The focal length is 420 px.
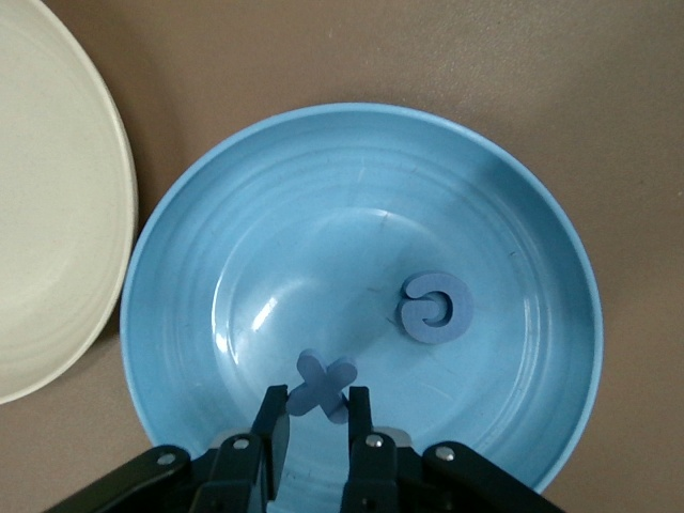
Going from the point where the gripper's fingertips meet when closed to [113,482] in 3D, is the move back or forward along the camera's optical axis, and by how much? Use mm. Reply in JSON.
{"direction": "back", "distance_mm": 64}

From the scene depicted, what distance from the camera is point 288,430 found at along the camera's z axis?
0.514 feet

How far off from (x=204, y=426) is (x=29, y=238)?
12.5cm

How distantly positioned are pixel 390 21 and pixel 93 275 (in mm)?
178

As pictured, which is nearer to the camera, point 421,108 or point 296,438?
point 421,108

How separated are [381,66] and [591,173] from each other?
102 millimetres

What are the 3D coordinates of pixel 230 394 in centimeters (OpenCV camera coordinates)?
(-5.5, 6.6, 20.0)

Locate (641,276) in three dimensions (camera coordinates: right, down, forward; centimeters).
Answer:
(13.3, 0.8, 18.3)

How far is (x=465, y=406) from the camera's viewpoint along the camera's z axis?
19.4 cm

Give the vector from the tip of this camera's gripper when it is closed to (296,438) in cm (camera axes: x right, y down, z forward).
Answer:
(-1.3, 3.0, 4.1)

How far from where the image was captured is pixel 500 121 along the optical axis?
6.98 inches

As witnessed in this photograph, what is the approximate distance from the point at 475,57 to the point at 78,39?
0.176 meters

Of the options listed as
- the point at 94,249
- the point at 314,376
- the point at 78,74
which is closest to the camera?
the point at 314,376

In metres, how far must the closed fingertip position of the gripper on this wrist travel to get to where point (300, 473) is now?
0.063

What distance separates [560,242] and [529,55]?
8.0cm

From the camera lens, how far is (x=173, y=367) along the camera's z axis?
191 millimetres

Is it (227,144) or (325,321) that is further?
(325,321)

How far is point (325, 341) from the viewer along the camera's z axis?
0.639 feet

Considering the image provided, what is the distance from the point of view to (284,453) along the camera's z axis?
147mm

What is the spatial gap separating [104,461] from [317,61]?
0.759ft

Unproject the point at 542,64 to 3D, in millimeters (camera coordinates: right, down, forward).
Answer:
(83, -81, 172)

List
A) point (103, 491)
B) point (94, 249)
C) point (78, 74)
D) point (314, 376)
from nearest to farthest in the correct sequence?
1. point (103, 491)
2. point (314, 376)
3. point (78, 74)
4. point (94, 249)

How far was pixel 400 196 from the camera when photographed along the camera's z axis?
0.180m

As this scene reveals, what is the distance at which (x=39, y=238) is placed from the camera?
0.655 ft

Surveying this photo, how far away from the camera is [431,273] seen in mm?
180

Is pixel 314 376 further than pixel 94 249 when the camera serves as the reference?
No

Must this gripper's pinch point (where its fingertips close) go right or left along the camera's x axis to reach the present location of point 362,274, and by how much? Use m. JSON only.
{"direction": "right", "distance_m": 0.019}
